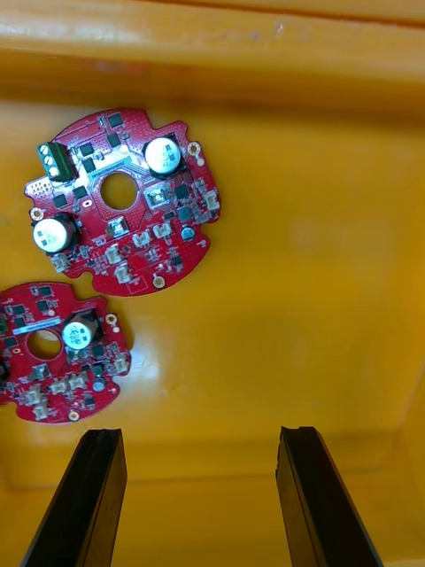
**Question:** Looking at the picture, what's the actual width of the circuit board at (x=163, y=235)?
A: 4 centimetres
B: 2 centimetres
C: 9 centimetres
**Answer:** C

